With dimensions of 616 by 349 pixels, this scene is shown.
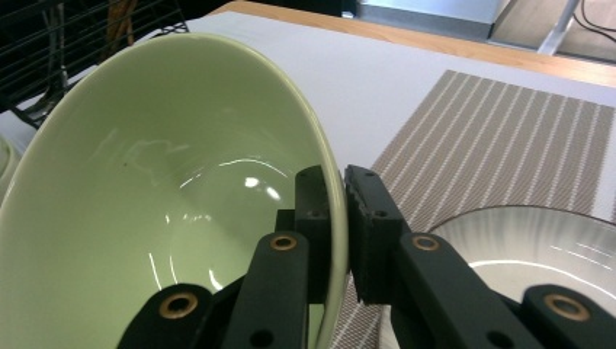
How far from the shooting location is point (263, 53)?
434mm

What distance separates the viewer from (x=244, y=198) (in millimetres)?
134

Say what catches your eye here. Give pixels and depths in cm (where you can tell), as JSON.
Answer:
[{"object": "black wire basket", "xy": [66, 37]}, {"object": "striped placemat", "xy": [494, 146], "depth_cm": 27.0}, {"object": "pale green bowl", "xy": [144, 181], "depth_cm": 12.0}]

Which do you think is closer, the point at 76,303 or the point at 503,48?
the point at 76,303

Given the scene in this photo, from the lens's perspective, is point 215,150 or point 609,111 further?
point 609,111

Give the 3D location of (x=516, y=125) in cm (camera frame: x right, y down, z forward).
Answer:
(18.9, -4.3, 28.3)

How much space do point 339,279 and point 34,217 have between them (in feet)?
0.308

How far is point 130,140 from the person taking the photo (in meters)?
0.107

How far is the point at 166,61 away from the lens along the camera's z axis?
91mm

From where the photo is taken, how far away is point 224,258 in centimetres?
13.0

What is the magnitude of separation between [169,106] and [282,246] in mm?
65

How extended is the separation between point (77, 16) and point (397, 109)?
12.77 inches

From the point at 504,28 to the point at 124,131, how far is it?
1.991 meters

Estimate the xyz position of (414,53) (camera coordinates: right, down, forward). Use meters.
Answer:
(0.132, -0.147, 0.385)

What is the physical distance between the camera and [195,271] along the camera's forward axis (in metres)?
0.128

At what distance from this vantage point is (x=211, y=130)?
4.63 inches

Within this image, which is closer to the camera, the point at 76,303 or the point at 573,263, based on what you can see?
the point at 76,303

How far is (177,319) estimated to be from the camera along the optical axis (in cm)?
4.9
